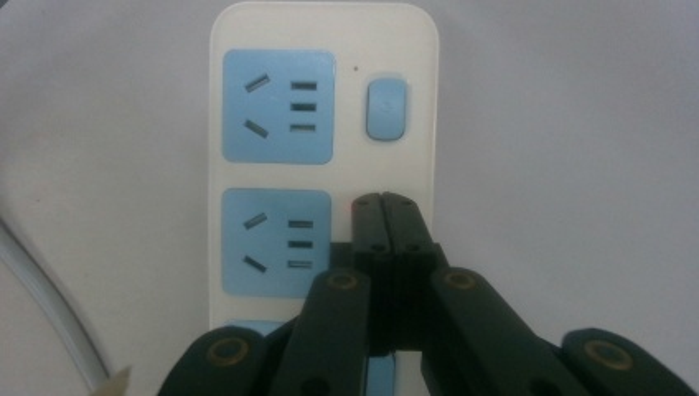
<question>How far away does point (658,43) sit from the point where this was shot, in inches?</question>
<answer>around 5 in</answer>
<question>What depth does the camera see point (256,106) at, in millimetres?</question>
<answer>around 109 mm</answer>
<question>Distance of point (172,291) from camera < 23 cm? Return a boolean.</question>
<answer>true</answer>
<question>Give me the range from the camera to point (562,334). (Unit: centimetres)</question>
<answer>around 14 cm</answer>
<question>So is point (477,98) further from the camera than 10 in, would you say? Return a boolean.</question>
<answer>false</answer>
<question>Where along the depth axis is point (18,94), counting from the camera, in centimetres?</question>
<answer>around 14 cm</answer>
